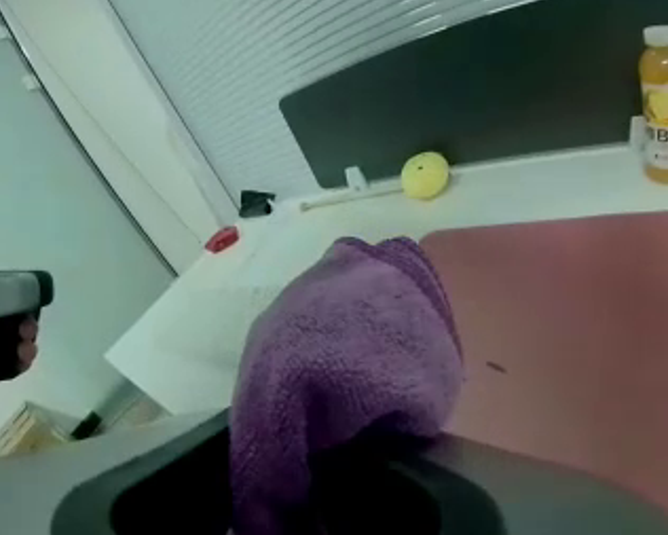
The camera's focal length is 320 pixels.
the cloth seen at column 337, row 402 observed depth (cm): 7.7
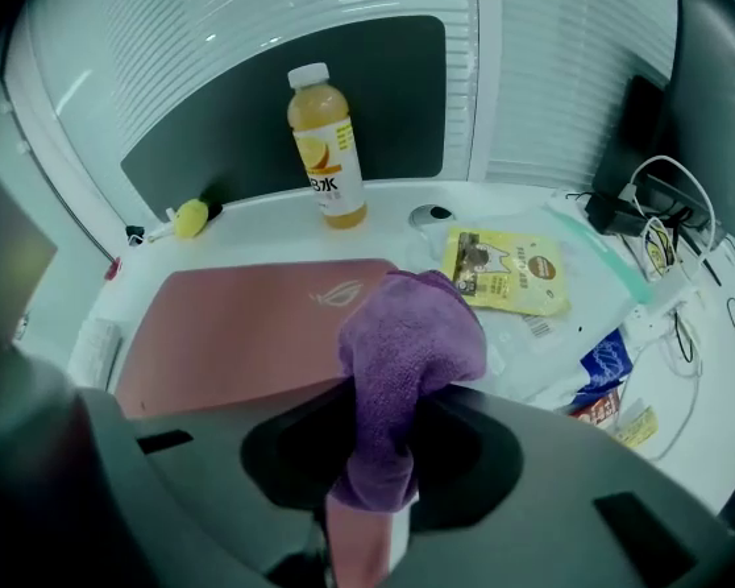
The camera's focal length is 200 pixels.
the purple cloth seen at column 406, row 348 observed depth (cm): 8.1
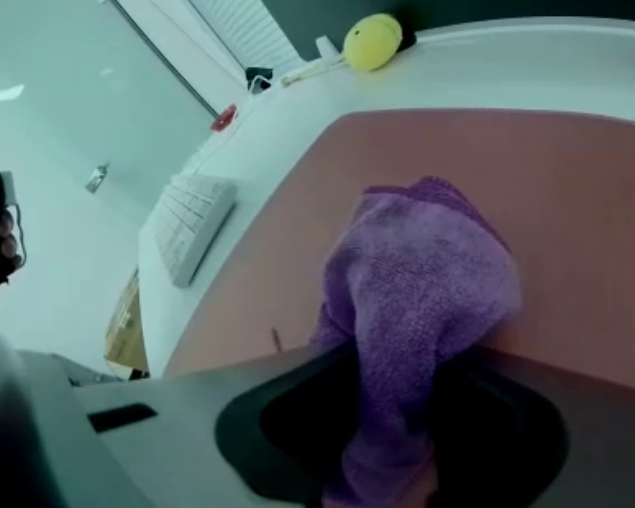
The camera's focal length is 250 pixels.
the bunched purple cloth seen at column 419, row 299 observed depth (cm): 8.2
